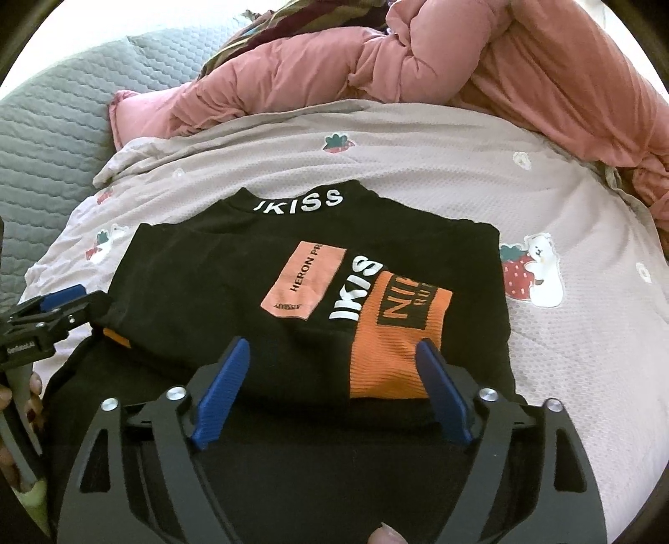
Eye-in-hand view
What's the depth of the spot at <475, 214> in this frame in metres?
Roughly 0.22 metres

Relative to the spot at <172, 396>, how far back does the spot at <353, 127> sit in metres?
Roughly 0.31 metres

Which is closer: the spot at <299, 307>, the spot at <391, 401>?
The spot at <391, 401>

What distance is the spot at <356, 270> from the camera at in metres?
Roughly 0.18 metres

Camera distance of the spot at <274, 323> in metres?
Roughly 0.16 metres

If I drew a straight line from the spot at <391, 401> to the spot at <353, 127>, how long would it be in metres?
Roughly 0.40 metres

